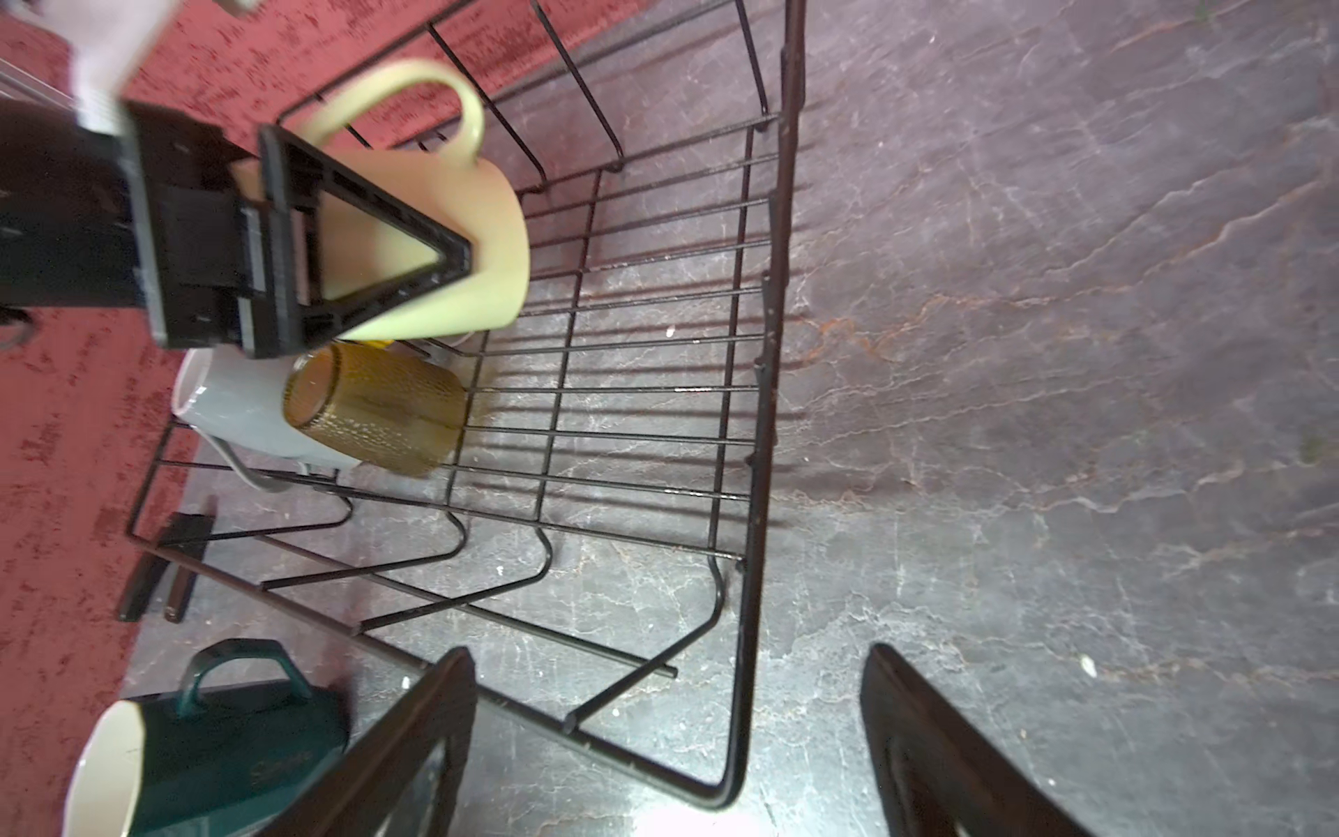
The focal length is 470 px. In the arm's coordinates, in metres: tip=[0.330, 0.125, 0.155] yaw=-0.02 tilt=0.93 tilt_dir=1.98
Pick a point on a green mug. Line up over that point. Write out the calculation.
Green mug: at (471, 217)
Spot straight below the gripper: (816, 632)
Gap right in the picture ≈ -0.109 m
Gap up in the picture ≈ 0.164 m
Picture right, in the arm's axes = (cos(yaw), sin(yaw)) = (cos(-0.02), sin(-0.02)) = (1.000, -0.020)
Picture up, in the arm's axes = (-sin(yaw), cos(yaw)) = (0.020, 1.000)
Move = gap right × picture right + gap up × picture up = -0.109 × (1.000, -0.020) + 0.164 × (0.020, 1.000) = (-0.106, 0.166) m
New position = tip + move = (0.330, 0.125) + (-0.106, 0.166) = (0.224, 0.291) m
Distance to move = √((-0.106)² + 0.166²) = 0.197 m
Lined up already (within 0.02 m)? 0.197 ≥ 0.02, so no
